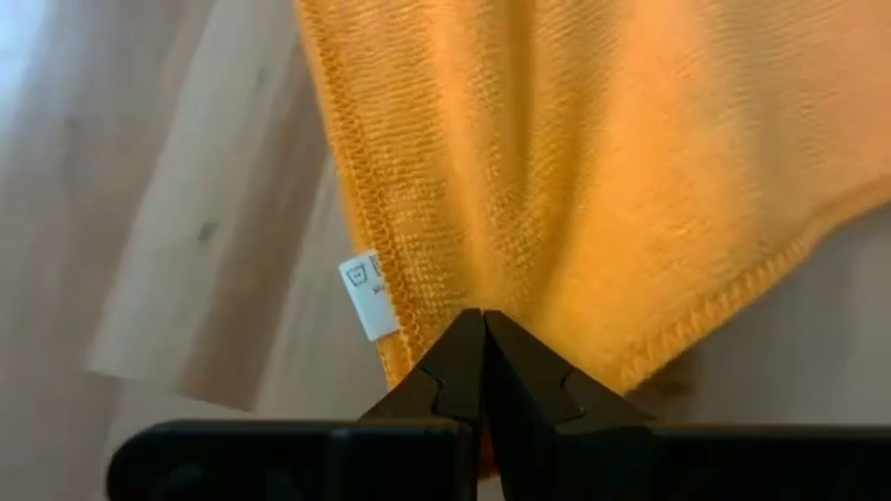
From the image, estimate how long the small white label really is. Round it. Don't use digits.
Two centimetres.
